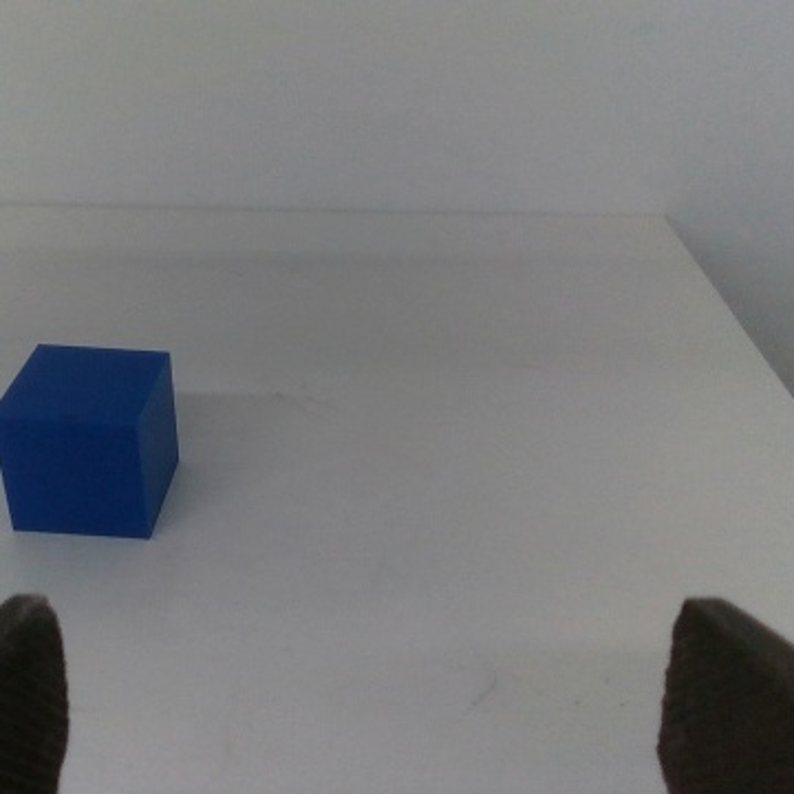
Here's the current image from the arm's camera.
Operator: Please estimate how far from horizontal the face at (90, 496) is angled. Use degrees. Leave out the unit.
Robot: 86
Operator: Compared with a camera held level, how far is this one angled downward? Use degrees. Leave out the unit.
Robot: 32
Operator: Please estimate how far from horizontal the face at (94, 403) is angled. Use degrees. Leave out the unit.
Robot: 1
